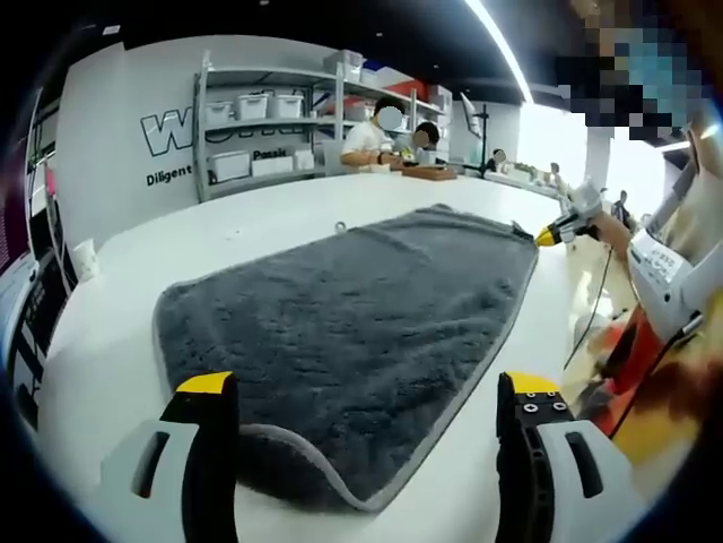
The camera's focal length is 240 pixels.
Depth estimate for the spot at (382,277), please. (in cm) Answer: 30.5 cm
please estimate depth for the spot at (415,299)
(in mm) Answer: 266 mm
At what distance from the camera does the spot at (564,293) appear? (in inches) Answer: 11.0 in
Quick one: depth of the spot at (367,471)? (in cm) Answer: 11.0 cm
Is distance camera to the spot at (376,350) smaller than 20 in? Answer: yes
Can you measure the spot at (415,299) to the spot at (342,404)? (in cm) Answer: 14.9 cm
